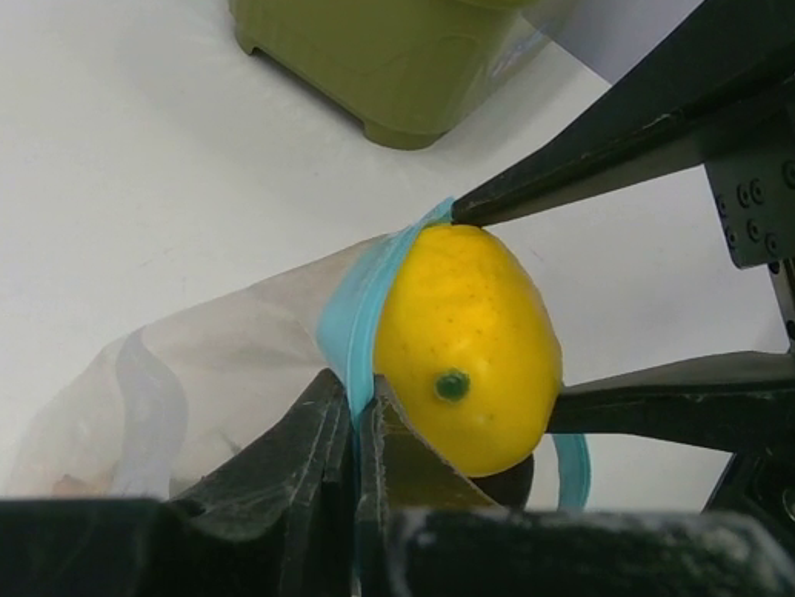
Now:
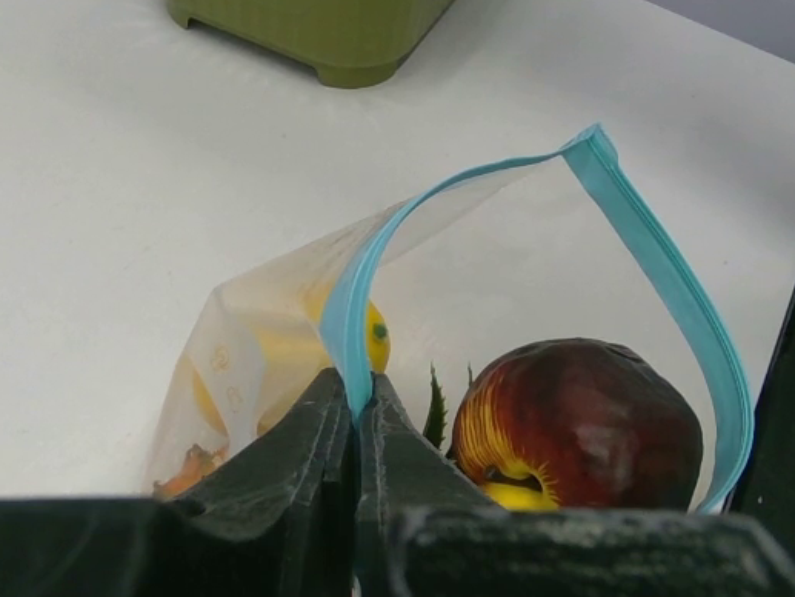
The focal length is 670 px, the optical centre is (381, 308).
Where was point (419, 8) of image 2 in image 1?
[471, 93]
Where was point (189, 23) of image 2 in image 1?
[253, 51]
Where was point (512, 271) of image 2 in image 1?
hidden
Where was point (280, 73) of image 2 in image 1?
[327, 116]
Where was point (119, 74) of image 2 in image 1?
[177, 80]
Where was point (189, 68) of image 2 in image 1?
[244, 91]
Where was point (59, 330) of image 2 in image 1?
[73, 314]
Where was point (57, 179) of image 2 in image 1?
[99, 167]
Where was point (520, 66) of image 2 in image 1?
hidden
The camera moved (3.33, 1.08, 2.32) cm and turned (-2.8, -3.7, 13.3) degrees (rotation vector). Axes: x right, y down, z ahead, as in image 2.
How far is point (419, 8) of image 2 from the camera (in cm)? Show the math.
In image 1: (471, 93)
Lens distortion: small
Corrected for the turn = (471, 93) rotated by (2.8, 3.7, -13.3) degrees = (460, 34)
Parallax in x = 460 - 419 = 41 px
Pixels from centre = 460 - 381 = 79 px
Depth = (focal length · move right - pixels from centre · move ahead) / parallax = (670 · 3.33 - 79 · 2.32) / 41 = (2231.1 - 183.28) / 41 = 2047.82 / 41 = 49.9 cm
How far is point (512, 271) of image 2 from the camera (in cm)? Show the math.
In image 1: hidden, so can't triangulate
Depth ≈ 45.2 cm
